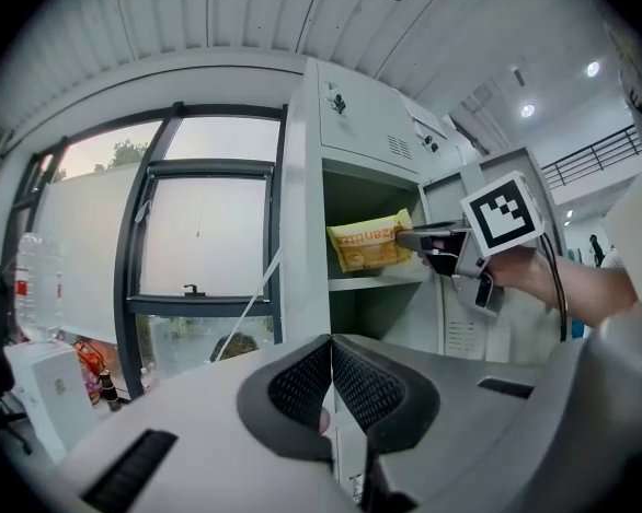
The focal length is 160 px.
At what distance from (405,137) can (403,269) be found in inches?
14.51

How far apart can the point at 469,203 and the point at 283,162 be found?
1.095 meters

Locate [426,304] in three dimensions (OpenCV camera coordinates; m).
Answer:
(0.245, 0.113, 0.336)

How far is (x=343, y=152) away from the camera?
0.913 ft

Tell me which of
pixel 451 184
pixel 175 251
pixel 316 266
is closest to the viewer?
pixel 316 266

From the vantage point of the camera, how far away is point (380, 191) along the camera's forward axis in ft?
1.288

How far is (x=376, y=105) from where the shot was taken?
0.355m

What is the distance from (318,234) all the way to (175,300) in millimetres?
914

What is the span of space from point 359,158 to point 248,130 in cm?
122.8

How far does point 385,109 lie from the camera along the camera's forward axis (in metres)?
0.364

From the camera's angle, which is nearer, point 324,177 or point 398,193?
point 324,177

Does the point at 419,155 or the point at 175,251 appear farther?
the point at 175,251

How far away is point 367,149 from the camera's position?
30.0 centimetres

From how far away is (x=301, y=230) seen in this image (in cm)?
25.1

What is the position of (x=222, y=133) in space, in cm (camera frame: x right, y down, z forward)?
(-73.2, -90.2, 95.8)

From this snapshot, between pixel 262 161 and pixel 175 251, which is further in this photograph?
pixel 262 161

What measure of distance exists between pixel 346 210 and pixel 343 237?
11.02 inches

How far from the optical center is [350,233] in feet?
0.884

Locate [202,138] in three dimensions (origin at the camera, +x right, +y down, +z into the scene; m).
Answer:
(-0.876, -0.859, 0.909)

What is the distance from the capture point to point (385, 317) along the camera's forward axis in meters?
0.480

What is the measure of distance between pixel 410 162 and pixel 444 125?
51.2cm

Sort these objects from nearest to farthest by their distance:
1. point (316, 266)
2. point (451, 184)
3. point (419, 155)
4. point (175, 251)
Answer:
1. point (316, 266)
2. point (451, 184)
3. point (419, 155)
4. point (175, 251)

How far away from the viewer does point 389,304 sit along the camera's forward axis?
464mm
